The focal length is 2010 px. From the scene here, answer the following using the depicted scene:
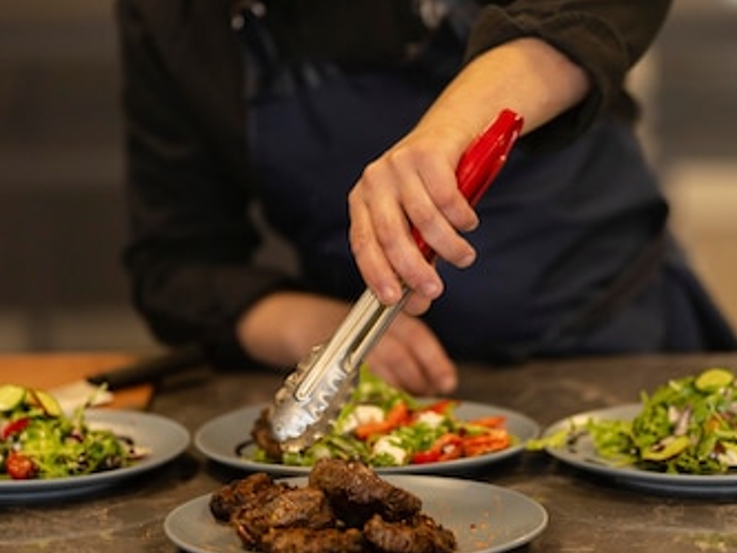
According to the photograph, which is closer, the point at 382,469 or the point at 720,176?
the point at 382,469

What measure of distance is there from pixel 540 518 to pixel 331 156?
1.01 meters

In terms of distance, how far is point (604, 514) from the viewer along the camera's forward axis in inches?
66.7

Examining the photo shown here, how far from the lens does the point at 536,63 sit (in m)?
1.97

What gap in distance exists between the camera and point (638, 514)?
1.69 m

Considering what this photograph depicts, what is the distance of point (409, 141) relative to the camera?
5.78 ft

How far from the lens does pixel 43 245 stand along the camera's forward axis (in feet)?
18.3

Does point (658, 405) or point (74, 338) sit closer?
point (658, 405)

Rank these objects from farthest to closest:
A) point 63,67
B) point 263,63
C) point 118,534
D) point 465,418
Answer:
point 63,67
point 263,63
point 465,418
point 118,534

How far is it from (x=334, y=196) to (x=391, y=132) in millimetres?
110

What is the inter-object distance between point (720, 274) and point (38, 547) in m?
4.20

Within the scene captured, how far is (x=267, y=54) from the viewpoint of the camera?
2503mm

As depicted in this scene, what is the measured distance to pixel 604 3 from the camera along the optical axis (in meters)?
2.10

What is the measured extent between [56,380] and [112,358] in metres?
0.13

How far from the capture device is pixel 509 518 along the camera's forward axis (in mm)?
1594

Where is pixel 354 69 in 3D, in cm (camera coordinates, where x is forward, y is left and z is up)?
(250, 2, 26)

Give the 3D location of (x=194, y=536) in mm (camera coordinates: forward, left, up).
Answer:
(1567, 135, -202)

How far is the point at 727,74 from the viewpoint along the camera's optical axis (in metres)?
6.30

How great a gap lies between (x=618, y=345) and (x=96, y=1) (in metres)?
3.20

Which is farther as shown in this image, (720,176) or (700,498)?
(720,176)

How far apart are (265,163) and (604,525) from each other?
991 millimetres

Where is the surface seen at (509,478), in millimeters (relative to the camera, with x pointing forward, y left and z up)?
(1839, -129, -185)

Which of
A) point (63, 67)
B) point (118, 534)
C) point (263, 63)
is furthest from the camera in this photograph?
point (63, 67)
